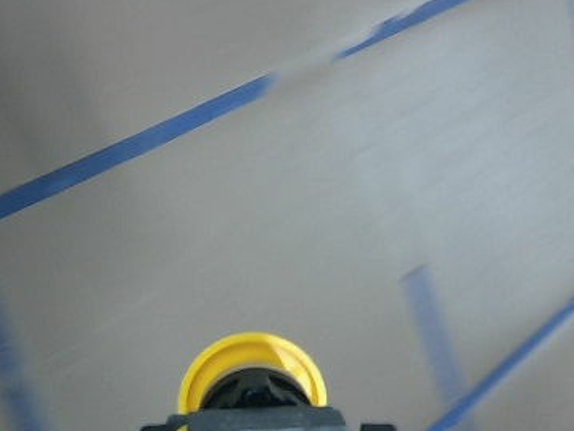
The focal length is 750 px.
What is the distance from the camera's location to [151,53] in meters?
0.428

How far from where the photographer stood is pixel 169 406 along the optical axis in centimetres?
43.4

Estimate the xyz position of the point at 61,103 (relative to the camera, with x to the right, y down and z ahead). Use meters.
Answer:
(-0.119, -0.059, 0.385)

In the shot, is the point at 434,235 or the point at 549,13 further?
the point at 549,13

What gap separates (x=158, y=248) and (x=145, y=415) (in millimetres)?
96

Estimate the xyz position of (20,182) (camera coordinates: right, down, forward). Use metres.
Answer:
(-0.135, -0.017, 0.368)

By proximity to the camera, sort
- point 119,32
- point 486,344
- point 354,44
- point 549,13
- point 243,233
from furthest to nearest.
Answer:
point 549,13, point 486,344, point 354,44, point 243,233, point 119,32

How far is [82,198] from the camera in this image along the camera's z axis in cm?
39.3

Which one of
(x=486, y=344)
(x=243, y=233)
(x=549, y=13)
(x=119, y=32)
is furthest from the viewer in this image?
(x=549, y=13)

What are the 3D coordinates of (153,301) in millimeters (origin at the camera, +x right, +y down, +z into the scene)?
(-77, 50, 425)

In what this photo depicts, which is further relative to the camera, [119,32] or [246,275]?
[246,275]

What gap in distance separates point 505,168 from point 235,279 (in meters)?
0.235

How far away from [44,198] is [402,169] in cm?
25.5

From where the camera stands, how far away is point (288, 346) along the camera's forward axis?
0.192 meters

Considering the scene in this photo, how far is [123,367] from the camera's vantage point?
0.411 metres

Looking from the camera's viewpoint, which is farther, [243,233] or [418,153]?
[418,153]

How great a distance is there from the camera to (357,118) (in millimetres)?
510

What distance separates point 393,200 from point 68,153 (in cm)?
23.1

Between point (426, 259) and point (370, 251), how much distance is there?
4.7cm

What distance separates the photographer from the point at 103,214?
402 mm

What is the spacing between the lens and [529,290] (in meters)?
0.586

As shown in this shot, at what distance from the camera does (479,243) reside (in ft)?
1.836

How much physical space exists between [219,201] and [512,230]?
240 millimetres
